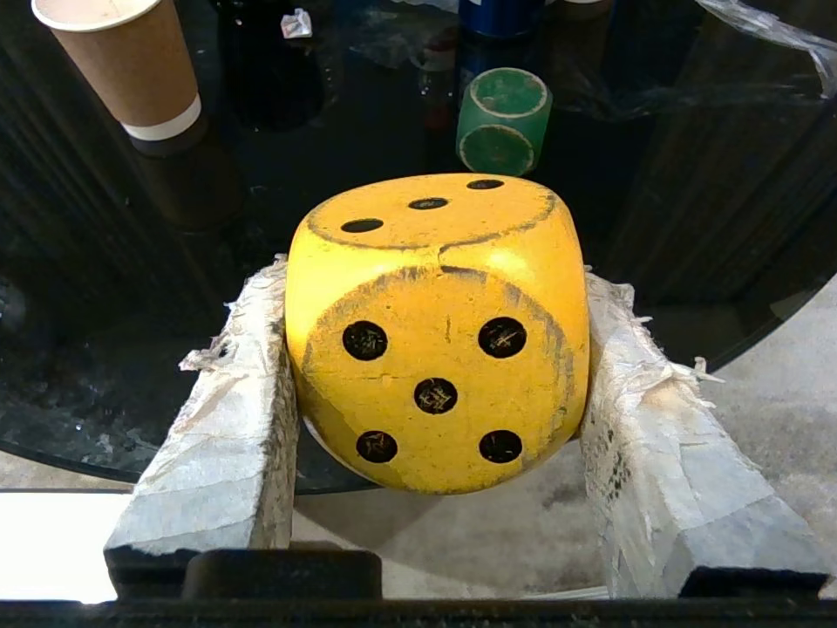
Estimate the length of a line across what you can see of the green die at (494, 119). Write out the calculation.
Real span ≈ 5.2 cm
Opposite edges: (459, 113), (546, 129)
Apparent span = √((546 − 459)² + (129 − 113)²) = 88 px
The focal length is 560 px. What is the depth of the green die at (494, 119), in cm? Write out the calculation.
Depth = focal length × real span ÷ apparent span = 560 × 5.2 ÷ 88 = 33.1 cm
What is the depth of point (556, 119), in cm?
38.4
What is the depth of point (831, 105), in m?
0.376
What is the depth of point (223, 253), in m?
0.343
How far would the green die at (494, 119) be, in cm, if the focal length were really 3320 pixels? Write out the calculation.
Depth = focal length × real span ÷ apparent span = 3320 × 5.2 ÷ 88 = 196.2 cm
